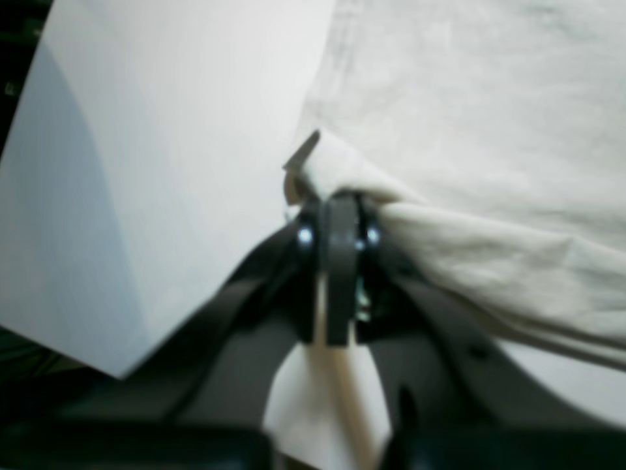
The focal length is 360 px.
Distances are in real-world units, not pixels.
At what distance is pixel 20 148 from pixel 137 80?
0.369ft

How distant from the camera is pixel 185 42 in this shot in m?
0.243

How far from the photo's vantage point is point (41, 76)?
279 millimetres

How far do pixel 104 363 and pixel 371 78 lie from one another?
0.247 m

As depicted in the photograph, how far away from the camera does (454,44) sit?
0.191 m

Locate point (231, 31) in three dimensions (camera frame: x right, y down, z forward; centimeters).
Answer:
(-5.2, -13.2, 23.3)

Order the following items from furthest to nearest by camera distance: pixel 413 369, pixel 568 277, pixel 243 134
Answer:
1. pixel 243 134
2. pixel 568 277
3. pixel 413 369

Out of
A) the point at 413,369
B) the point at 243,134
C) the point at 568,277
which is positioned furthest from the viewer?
the point at 243,134

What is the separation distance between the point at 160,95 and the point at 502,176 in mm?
221

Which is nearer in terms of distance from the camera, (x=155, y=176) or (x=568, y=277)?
(x=568, y=277)

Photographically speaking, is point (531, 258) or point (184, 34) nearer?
point (531, 258)

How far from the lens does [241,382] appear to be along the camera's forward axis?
7.4 centimetres

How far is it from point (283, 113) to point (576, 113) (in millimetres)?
157

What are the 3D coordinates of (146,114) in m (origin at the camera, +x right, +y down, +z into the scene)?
(-0.113, -0.082, 0.247)

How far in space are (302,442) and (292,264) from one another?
149mm

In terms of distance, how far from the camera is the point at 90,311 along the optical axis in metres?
0.247

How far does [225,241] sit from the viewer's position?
22.2 centimetres

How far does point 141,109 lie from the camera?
0.249m

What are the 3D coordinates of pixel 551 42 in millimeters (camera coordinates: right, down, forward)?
(124, -100, 177)

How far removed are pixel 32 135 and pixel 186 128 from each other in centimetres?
13.5

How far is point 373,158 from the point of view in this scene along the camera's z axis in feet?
0.633

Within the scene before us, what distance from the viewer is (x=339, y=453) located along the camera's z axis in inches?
7.47
